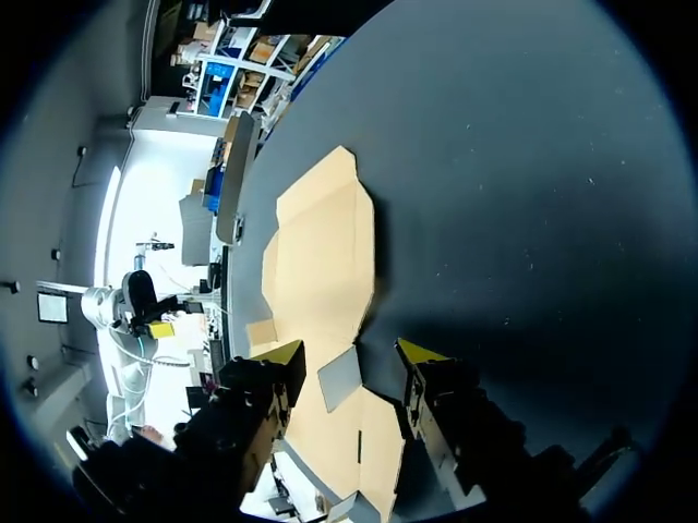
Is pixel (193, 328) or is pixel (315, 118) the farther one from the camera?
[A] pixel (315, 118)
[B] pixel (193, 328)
B
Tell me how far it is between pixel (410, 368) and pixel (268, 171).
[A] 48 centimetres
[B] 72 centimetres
A
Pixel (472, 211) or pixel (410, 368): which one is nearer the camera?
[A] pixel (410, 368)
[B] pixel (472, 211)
A
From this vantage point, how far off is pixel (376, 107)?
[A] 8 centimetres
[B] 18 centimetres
B
